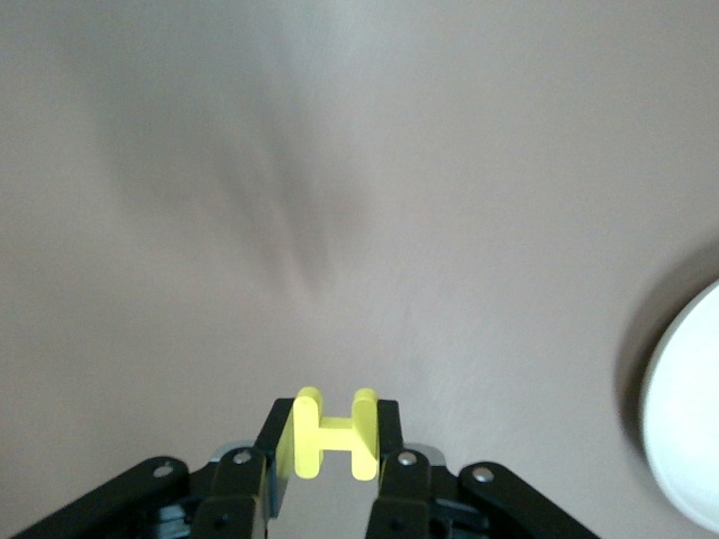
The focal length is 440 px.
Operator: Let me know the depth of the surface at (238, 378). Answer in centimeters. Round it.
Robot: I'd estimate 28 centimeters.
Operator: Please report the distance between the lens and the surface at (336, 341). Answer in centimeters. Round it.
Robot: 28 centimeters, roughly.
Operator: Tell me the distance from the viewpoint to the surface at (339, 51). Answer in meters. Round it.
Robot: Approximately 0.25 meters.
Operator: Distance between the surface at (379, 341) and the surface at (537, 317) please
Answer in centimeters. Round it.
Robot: About 10 centimeters, straight-line.
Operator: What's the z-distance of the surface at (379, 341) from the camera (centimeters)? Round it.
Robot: 28 centimeters from the camera.
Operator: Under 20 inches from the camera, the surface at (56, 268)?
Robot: yes
